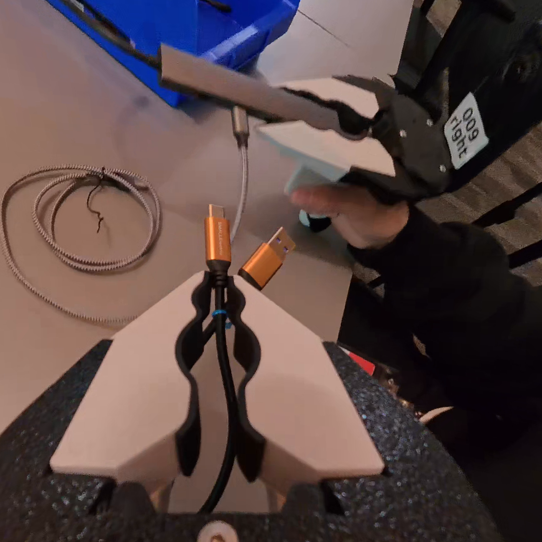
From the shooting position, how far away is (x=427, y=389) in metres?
0.420

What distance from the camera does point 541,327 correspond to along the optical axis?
357mm

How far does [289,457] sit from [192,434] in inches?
0.82

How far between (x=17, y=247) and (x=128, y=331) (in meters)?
0.194

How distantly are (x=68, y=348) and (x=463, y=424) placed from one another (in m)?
0.403

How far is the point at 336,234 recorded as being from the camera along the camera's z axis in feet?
1.254

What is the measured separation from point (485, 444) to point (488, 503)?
0.074 m

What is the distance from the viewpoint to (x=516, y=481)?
0.271 metres

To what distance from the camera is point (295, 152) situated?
0.735ft

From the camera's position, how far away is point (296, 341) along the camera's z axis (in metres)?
0.097

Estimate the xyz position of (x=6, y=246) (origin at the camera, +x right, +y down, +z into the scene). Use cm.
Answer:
(-18.7, -1.6, 21.4)

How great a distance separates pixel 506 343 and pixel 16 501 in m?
0.417

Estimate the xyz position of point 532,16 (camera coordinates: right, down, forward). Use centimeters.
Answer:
(60.2, -58.9, 100.3)

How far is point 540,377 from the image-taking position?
1.204 ft

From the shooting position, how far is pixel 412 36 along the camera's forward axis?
1.271m

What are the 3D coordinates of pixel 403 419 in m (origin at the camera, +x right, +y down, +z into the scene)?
(0.028, 0.034, 0.076)

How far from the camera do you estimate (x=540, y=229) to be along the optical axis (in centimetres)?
235.6
